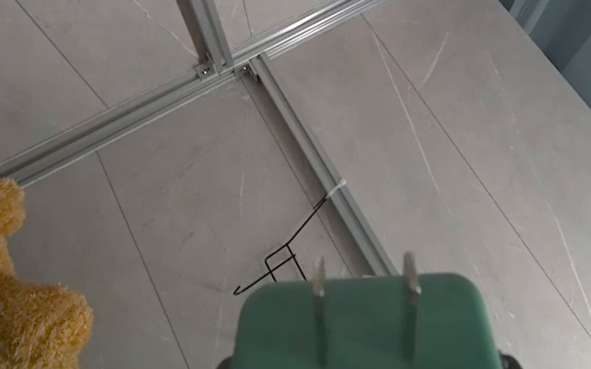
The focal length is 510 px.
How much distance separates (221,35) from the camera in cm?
78.2

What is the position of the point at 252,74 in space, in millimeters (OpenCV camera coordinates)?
(-70, -184, 894)

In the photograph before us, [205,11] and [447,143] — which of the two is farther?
[447,143]

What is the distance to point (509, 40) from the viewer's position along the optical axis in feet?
2.916

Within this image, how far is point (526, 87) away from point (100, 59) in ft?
2.270

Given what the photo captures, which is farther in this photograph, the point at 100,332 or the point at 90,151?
the point at 90,151

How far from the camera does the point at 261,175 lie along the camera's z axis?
2.785ft

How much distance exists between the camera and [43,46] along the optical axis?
67.4 cm

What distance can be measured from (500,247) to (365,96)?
1.057 ft

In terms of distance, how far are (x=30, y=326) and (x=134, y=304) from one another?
0.899ft

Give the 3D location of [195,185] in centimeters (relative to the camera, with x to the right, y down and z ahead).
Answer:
(-15.2, -0.5, 85.6)

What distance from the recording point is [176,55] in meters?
0.812

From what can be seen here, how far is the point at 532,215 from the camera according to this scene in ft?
2.570

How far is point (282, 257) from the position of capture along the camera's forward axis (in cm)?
80.4

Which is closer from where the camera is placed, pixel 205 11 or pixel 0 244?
pixel 0 244

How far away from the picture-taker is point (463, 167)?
81.7cm

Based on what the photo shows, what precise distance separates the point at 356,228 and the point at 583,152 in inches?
16.12
